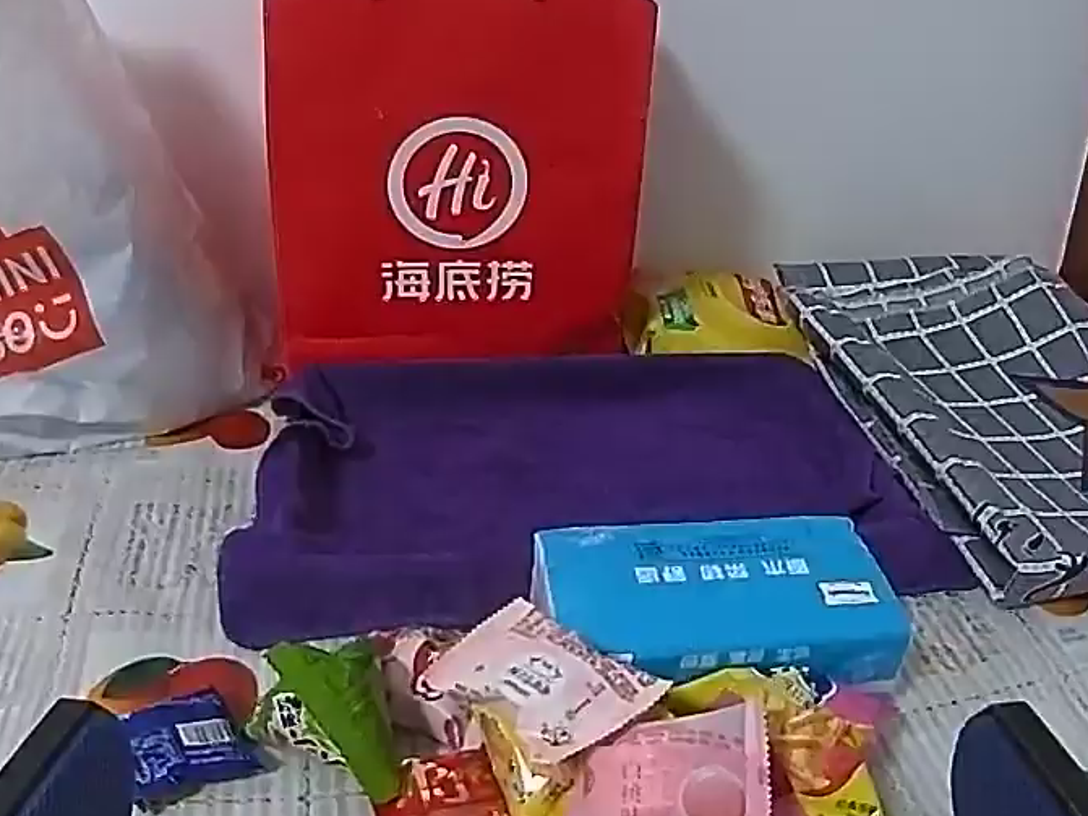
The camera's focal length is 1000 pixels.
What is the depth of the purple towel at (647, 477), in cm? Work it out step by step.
True size ≈ 34.4 cm
Endpoints: (256, 509), (882, 459)
Size in pixels = √((882 - 256)² + (509 - 459)²) = 628 px
Depth = focal length · true size / size in pixels = 1000 · 34.4 / 628 = 54.8 cm
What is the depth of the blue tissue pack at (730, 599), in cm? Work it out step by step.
True size ≈ 15.9 cm
Endpoints: (534, 599), (899, 599)
Size in pixels = 899 - 534 = 365 px
Depth = focal length · true size / size in pixels = 1000 · 15.9 / 365 = 43.6 cm
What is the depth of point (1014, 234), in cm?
80.0
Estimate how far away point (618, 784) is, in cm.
31.4
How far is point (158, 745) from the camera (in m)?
0.366
